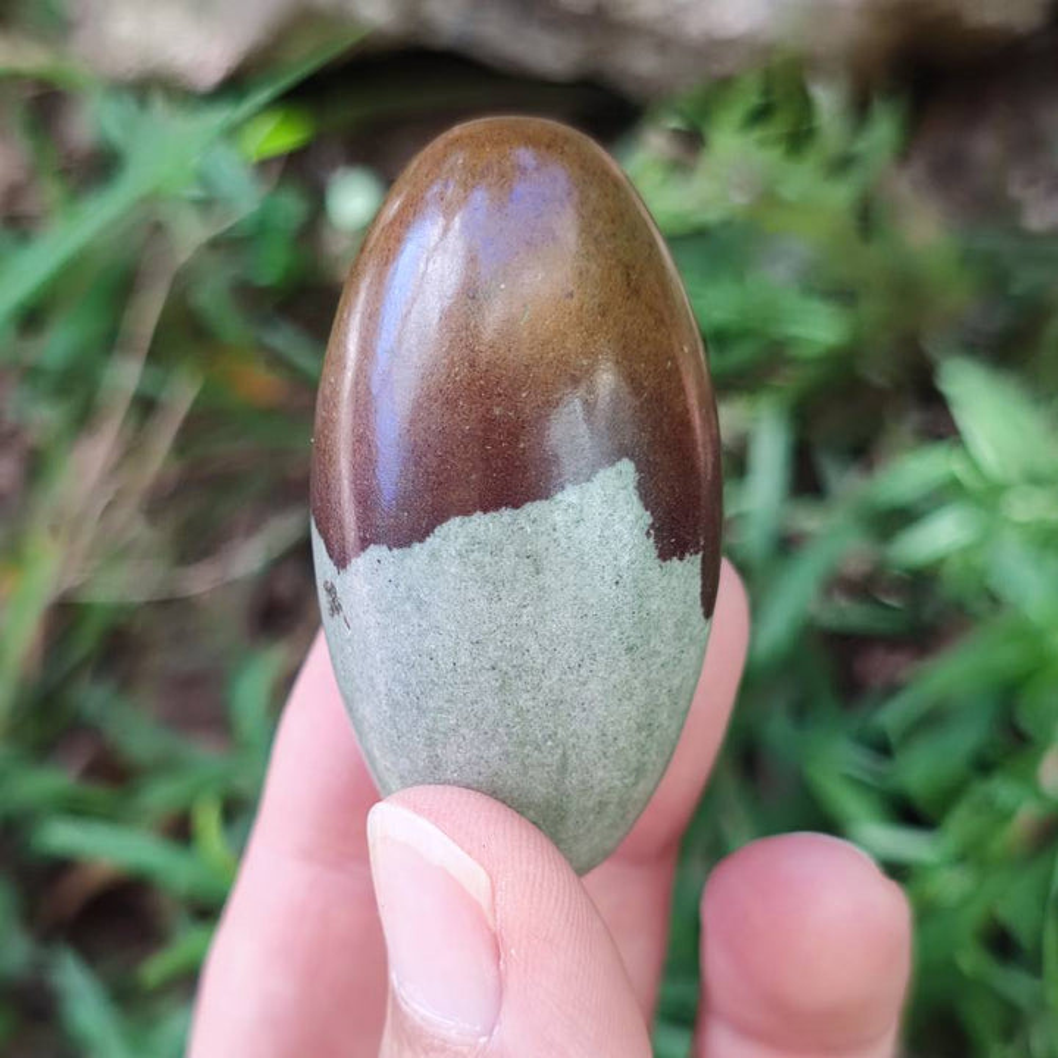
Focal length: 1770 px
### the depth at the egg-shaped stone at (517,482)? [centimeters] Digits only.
14.0

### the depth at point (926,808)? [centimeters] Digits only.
20.3

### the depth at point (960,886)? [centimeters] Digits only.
19.3

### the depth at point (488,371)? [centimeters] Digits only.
13.9

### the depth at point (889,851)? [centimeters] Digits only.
19.9

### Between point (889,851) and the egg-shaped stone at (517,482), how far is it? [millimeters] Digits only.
82

